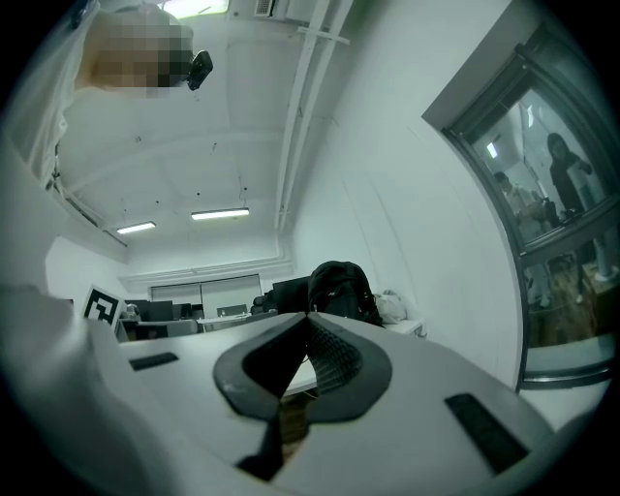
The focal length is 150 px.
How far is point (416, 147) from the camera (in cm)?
61.7
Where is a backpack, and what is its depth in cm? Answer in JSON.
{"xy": [343, 289], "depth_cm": 67.1}
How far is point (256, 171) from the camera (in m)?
2.52
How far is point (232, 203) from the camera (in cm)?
317.6
